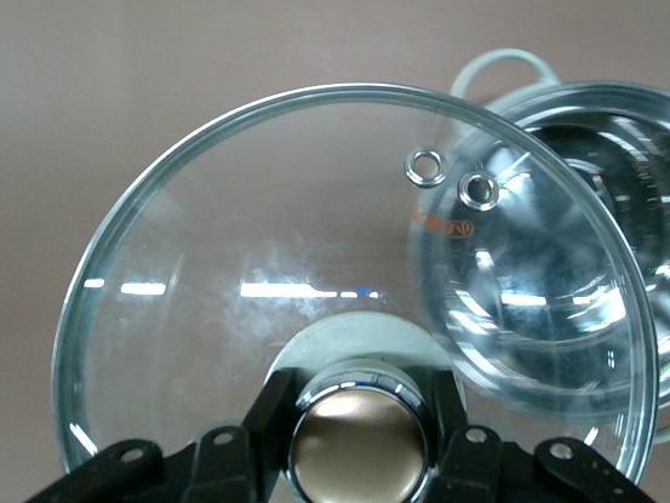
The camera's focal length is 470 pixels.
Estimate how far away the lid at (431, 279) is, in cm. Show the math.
Physical size: about 22.6 cm
Edges: (76, 273), (642, 284)
Size in pixels = sqrt((642 - 76)^2 + (284 - 273)^2) = 566 px
Depth = focal length * physical size / size in pixels = 470 * 22.6 / 566 = 18.8 cm
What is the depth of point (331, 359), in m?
0.15
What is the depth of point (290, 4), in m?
0.43
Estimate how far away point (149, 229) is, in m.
0.19
